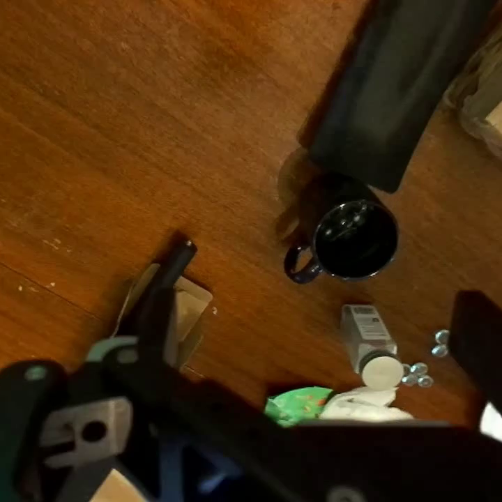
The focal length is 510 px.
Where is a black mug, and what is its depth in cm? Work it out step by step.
Position in the image: (346, 231)
Edges: (335, 276), (358, 181)
Apparent size = sqrt((358 - 335)^2 + (276 - 181)^2) = 98 px
Real size ≈ 9.5 cm
Depth = focal length * real size / apparent size = 510 * 9.5 / 98 = 49.4 cm
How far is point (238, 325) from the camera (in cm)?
63.0
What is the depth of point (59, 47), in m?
0.50
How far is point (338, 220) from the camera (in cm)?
53.2
